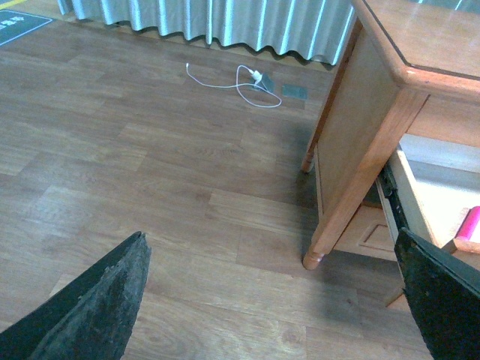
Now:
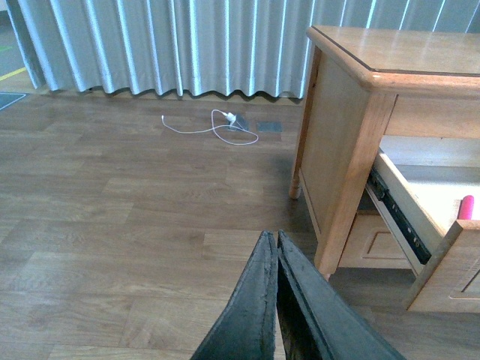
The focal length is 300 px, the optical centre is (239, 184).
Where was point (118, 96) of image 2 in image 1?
[145, 35]
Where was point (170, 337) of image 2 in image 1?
[165, 285]
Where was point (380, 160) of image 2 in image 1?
[396, 157]
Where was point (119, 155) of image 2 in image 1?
[139, 100]
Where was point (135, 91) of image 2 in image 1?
[163, 32]
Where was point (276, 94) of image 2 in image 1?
[308, 57]
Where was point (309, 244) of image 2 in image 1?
[311, 220]
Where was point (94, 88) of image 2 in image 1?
[122, 22]
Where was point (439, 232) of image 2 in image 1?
[434, 244]
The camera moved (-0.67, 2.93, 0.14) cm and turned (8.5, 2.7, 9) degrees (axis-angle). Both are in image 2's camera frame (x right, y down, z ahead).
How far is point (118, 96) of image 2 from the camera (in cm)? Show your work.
Match in image 1: (145, 35)
Lens distortion: small
Corrected for the turn = (145, 35) rotated by (-8.5, -2.7, -9) degrees = (117, 101)
Shift in y = 101 - 96 = 5 px, too small to triangulate
Depth by eye ~ 170.8 cm
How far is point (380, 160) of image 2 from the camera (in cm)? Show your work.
Match in image 1: (396, 157)
Lens distortion: small
Corrected for the turn = (396, 157) rotated by (-8.5, -2.7, -9) degrees = (375, 179)
Shift in y = 179 - 160 = 19 px
Pixels from centre = 179 - 184 = -5 px
Depth = (focal length * move down - pixels from centre * move ahead) / shift = (300 * 2.93 - (-5) * 0.14) / 19 = (879 - (-0.7)) / 19 = 879.7 / 19 = 46.3 cm
